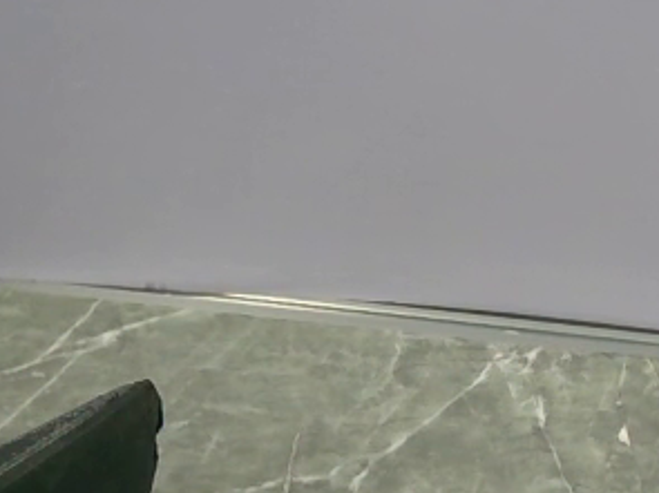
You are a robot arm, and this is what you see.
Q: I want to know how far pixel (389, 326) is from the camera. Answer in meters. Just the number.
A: 0.672
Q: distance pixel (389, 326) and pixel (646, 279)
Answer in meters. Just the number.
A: 0.206
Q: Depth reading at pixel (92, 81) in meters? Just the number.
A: 0.638
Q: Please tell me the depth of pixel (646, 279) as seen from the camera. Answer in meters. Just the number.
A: 0.665
